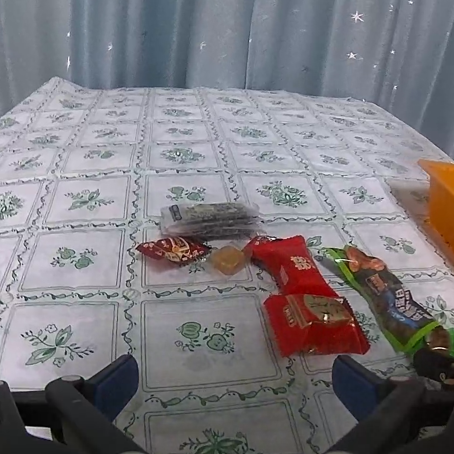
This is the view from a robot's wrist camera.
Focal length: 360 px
Seen from the camera, in which direction would pushing the red packet located at (314, 325) sideways first bring it nearer to the red-wrapped sweet: right or left? -> Left.
If the picture were gradually cropped from its right side, which of the red packet located at (314, 325) or the red-wrapped sweet would survive longer? -> The red-wrapped sweet.
If a gradient fades the image to black at its bottom edge, which of the red packet located at (314, 325) or the red-wrapped sweet would be dimmed more? -> The red packet.
